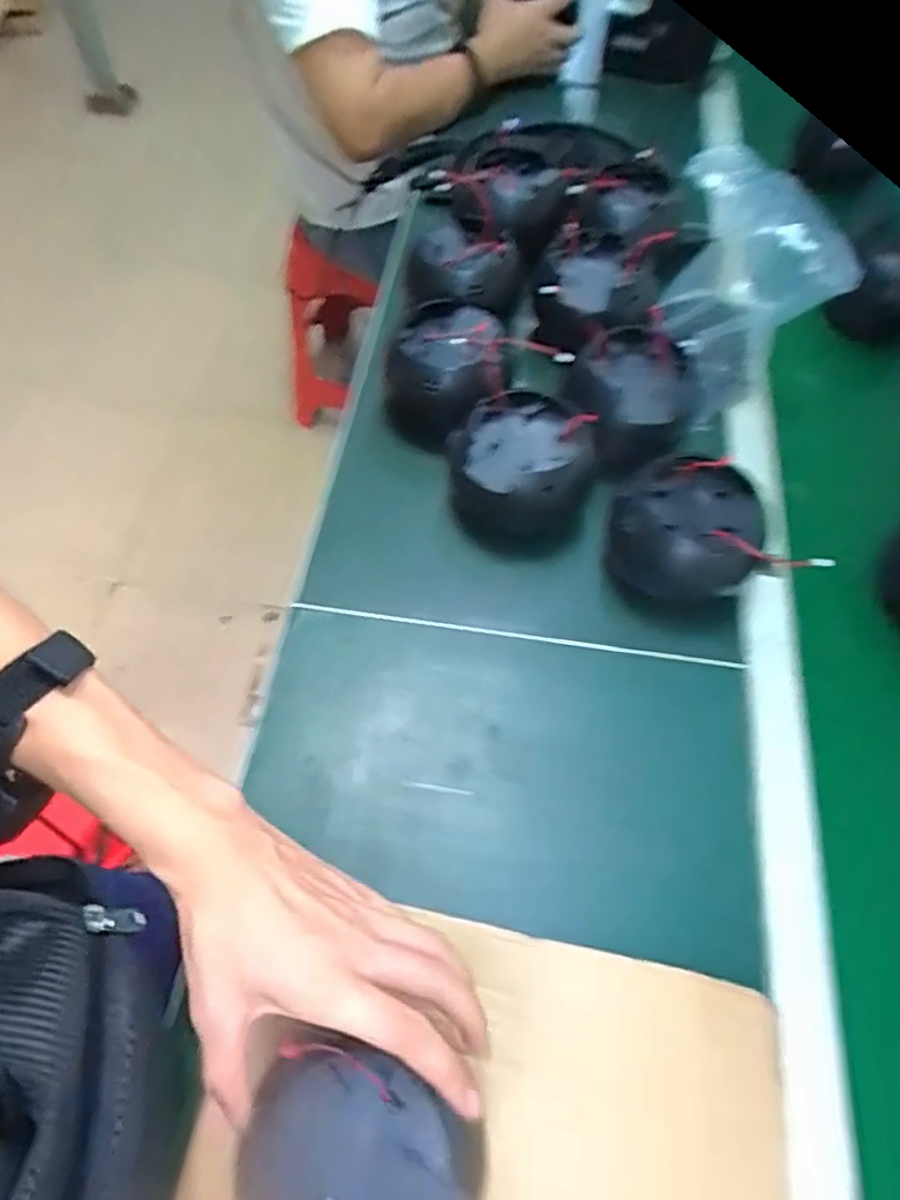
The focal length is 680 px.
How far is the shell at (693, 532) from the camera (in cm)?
58.9
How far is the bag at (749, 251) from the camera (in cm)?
65.8
